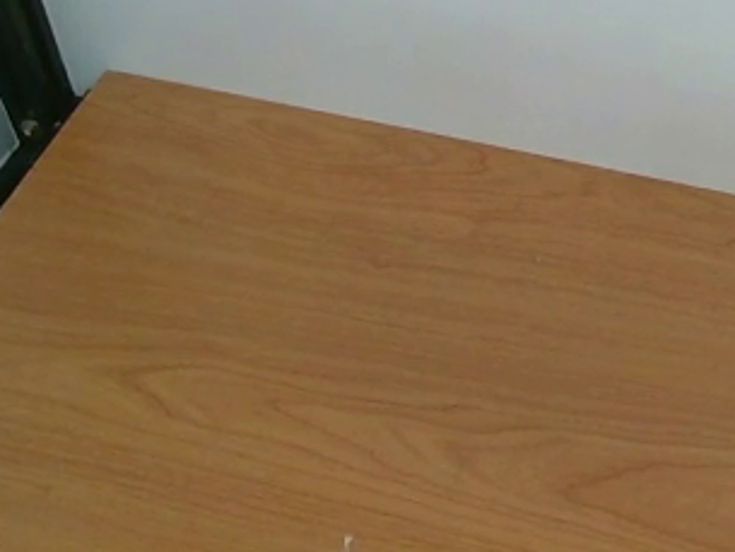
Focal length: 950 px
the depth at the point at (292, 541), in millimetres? 388 millimetres, roughly.
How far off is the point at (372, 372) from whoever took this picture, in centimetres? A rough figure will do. Maybe 44 centimetres.
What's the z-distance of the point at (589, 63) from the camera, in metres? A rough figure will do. Estimated at 0.48 metres.
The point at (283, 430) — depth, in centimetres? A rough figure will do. It's roughly 42 centimetres from the lens.
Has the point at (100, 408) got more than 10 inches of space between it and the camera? yep
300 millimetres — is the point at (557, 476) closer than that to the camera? nope
